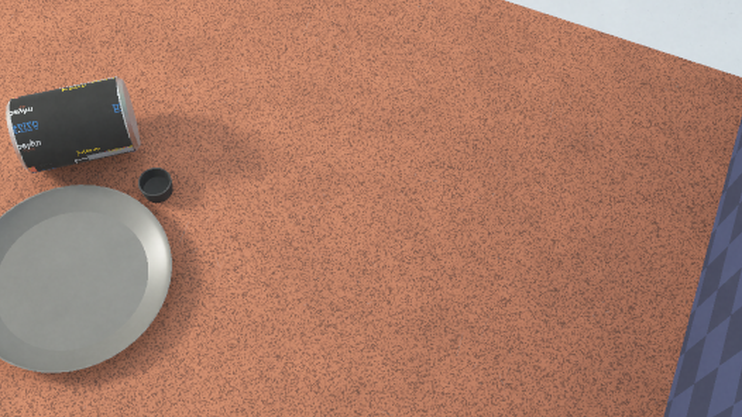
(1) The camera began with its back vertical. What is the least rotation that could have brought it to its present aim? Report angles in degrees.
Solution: 61 degrees
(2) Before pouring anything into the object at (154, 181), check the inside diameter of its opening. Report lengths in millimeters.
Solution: 29 mm
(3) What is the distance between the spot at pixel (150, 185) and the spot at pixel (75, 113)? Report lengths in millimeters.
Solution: 98 mm
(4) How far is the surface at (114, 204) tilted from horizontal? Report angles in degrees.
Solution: 25 degrees
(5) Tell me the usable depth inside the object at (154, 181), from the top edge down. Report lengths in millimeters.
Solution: 13 mm
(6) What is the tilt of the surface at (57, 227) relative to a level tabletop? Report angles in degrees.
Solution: 0 degrees
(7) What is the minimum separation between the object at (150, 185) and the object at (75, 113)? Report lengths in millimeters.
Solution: 23 mm
